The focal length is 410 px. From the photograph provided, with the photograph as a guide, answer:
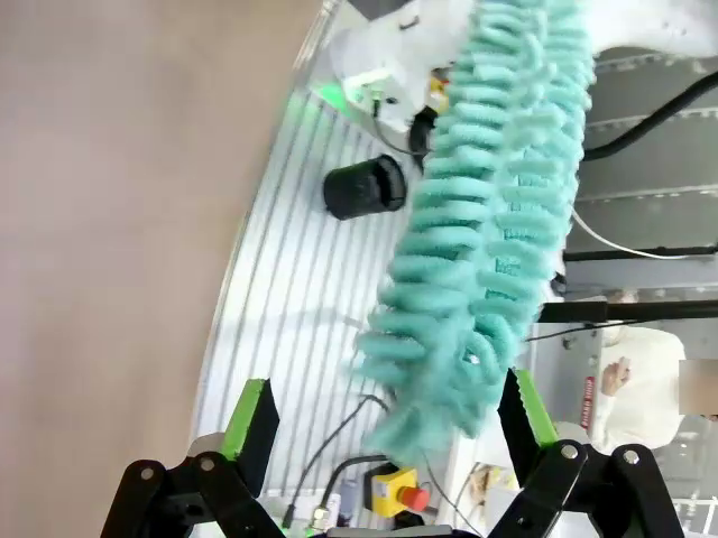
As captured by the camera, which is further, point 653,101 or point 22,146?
point 653,101

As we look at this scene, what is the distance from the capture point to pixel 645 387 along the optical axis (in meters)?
1.101

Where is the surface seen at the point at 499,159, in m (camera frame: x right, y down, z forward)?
(0.054, -0.045, 0.147)

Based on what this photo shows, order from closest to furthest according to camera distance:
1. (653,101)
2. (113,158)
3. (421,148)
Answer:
(113,158), (421,148), (653,101)

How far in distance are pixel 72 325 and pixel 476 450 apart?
2.236 feet

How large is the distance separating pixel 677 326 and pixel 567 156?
2596 mm

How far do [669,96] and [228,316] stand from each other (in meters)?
2.949

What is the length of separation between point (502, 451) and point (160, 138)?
73.9cm

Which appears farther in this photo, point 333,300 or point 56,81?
point 333,300

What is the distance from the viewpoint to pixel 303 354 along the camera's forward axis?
0.559m

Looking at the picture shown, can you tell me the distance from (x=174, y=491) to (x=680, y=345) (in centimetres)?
158.8

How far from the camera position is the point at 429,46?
1.768 ft

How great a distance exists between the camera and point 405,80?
59.9 cm

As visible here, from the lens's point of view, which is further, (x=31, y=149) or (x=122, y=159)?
(x=122, y=159)

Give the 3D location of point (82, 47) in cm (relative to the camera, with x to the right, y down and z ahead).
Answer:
(-21.2, -17.5, 22.4)

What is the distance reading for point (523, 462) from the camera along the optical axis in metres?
0.108

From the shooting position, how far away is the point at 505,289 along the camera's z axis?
0.456 feet

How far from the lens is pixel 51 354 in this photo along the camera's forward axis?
0.215m

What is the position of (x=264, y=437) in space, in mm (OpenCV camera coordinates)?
(-30, 51, 118)

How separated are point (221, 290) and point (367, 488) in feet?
1.541

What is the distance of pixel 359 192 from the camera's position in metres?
0.567

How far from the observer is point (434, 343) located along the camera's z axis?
0.136m

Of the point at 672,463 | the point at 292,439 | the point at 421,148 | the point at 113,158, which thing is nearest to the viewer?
the point at 113,158
